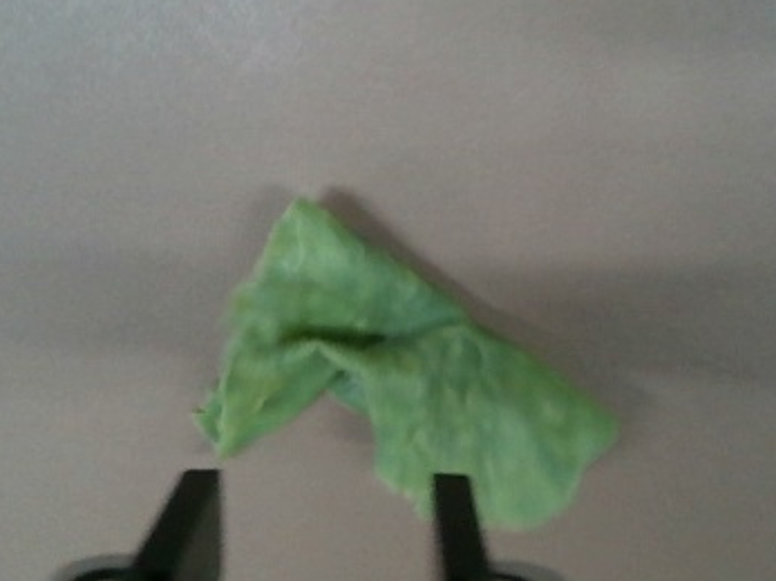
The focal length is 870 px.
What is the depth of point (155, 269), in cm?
26.9
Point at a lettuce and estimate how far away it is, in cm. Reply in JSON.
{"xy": [394, 376], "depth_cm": 24.4}
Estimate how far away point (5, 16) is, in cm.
25.3
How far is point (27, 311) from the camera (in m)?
0.279
